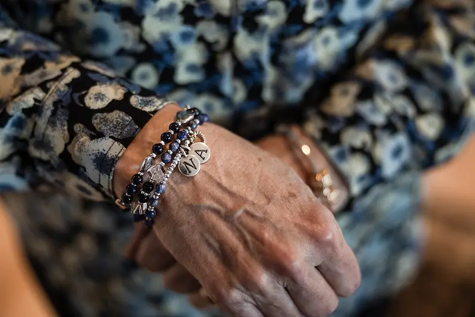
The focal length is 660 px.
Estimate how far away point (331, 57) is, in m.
0.456
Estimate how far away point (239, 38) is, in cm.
42.6
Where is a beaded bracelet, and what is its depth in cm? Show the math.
Position in the image: (167, 175)
Edge pixels: (136, 221), (200, 132)
Apparent span = sqrt((200 - 136)**2 + (221 - 132)**2) = 110 px
Physical span ~ 6.0 cm
Depth = focal length * physical span / apparent span = 660 * 6.0 / 110 = 36.0 cm
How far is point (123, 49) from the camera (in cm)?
41.9
